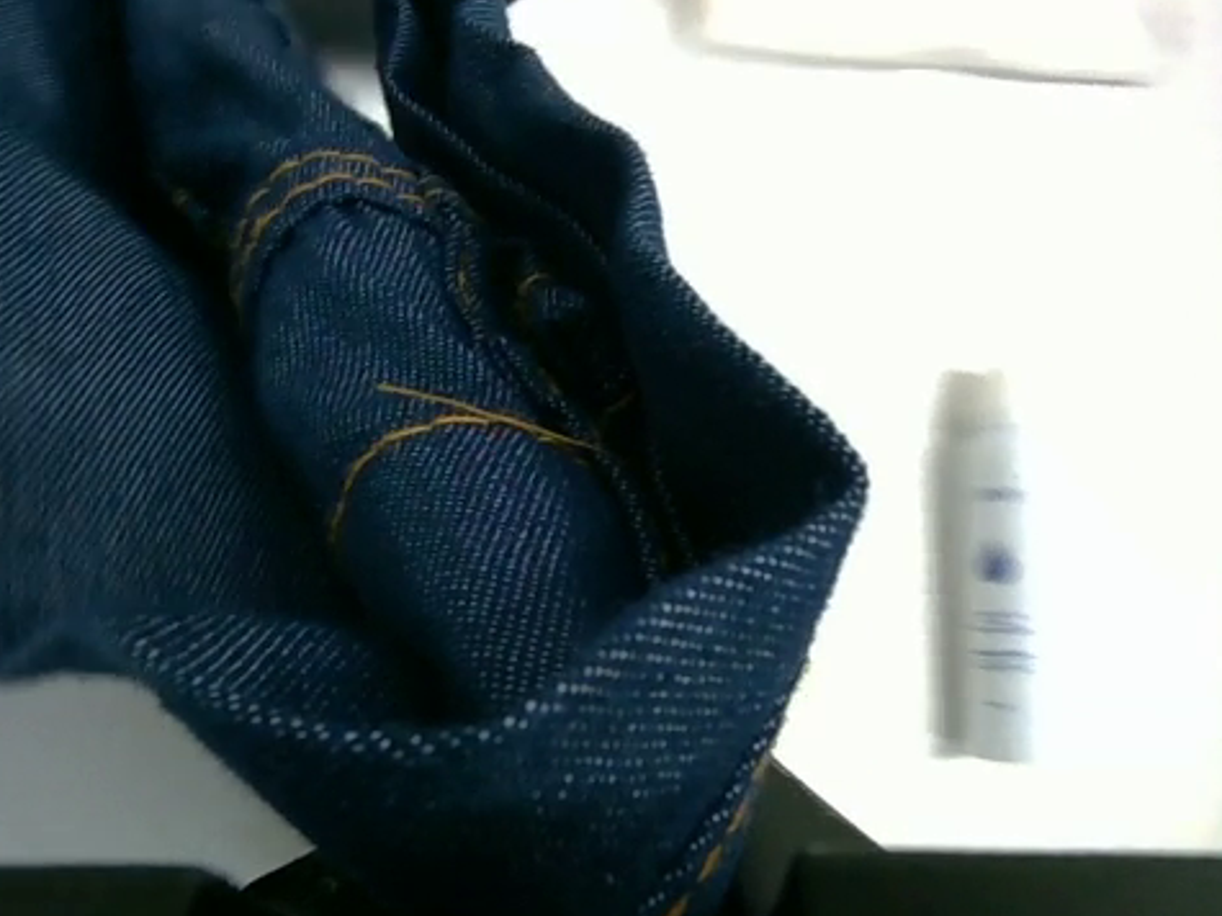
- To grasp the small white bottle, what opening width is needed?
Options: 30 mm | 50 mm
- 30 mm
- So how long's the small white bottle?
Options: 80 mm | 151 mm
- 151 mm
